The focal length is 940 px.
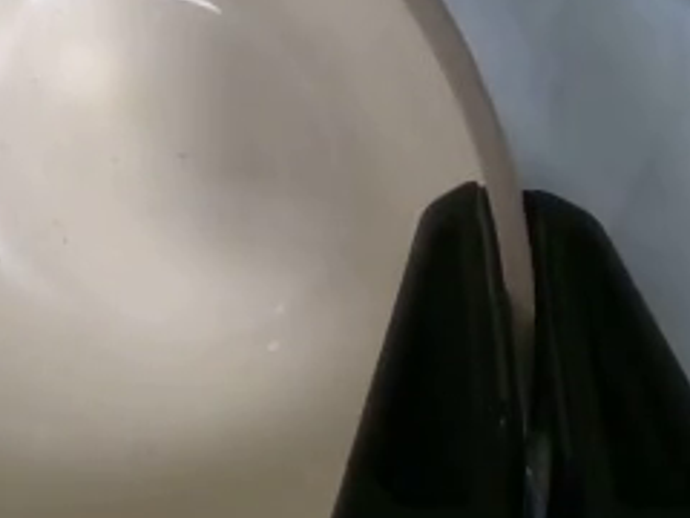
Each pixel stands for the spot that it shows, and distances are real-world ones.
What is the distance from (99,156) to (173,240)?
0.071 feet

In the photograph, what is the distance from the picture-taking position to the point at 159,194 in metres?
0.18

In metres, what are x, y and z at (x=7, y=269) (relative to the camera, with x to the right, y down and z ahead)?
(-0.067, 0.002, 0.194)

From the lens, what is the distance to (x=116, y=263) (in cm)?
19.0

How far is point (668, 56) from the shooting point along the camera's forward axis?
1.928 feet

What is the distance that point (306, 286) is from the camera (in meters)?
0.18

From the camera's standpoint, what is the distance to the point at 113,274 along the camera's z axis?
19.1cm

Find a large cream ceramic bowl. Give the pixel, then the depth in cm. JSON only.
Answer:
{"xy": [15, 223], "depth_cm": 19.3}

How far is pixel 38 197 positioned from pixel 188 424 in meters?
0.05

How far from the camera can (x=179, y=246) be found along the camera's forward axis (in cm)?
18.6

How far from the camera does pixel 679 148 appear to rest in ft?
1.94

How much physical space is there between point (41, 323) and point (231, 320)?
39 millimetres

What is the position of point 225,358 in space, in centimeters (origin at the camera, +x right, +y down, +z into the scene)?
(-2.3, 1.9, 18.5)

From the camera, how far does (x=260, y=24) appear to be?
164mm

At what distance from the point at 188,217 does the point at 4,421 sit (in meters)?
0.05
